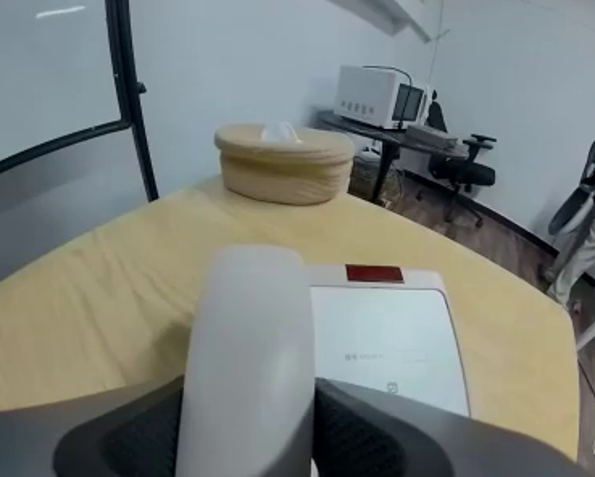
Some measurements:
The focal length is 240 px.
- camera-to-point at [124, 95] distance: 35.5 cm.
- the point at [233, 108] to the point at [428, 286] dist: 97.2 cm.
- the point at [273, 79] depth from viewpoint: 98.5 cm.
